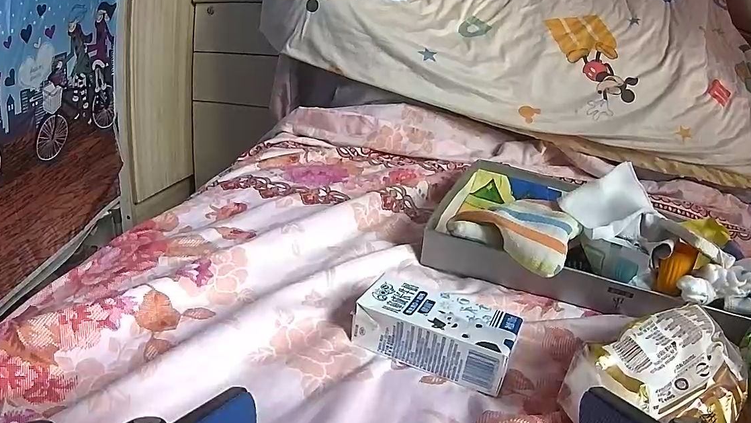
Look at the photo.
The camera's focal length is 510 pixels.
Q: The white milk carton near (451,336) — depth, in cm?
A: 33.3 centimeters
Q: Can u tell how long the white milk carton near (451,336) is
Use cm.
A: 11.1 centimeters
